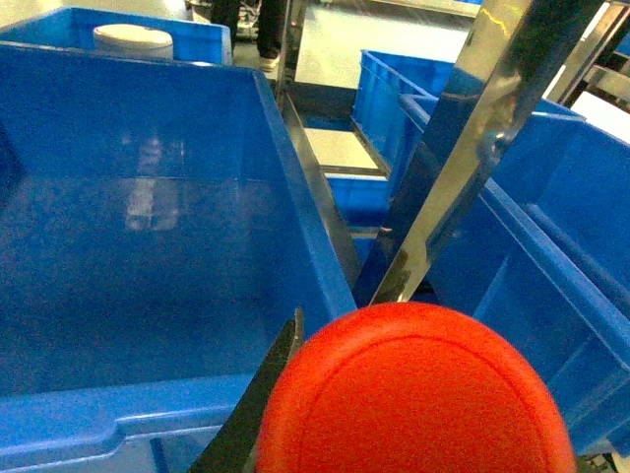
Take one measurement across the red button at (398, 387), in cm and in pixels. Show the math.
Real size ≈ 4.6 cm
Edge pixels: (275, 387), (545, 387)
Size in pixels = 545 - 275 = 270 px
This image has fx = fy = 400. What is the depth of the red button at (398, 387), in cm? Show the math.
Depth = focal length · real size / size in pixels = 400 · 4.6 / 270 = 6.8 cm
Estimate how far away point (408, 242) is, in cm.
30.0
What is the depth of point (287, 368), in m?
0.071
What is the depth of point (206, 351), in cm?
39.3
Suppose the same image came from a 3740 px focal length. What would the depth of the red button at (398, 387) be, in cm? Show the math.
Depth = focal length · real size / size in pixels = 3740 · 4.6 / 270 = 63.7 cm
